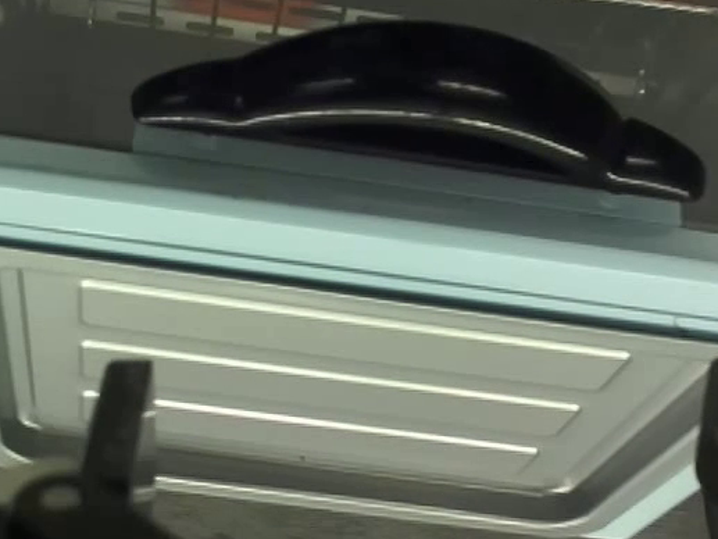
Determine whether the spot at pixel (x=117, y=174) is positioned farther from the camera than the spot at pixel (x=297, y=356). Answer yes or no. no
farther from camera: the spot at pixel (x=604, y=6) or the spot at pixel (x=197, y=75)? the spot at pixel (x=604, y=6)
Camera distance of the spot at pixel (x=552, y=75)? Round it. 24 cm
Would you say the spot at pixel (x=160, y=106) lies more than 12 cm from where the camera is? Answer yes or no. yes
In this picture, how far from the camera is the spot at pixel (x=438, y=232)? Round it. 24 cm
dist the spot at pixel (x=160, y=106) to the spot at pixel (x=197, y=75)? Round it. 1 cm
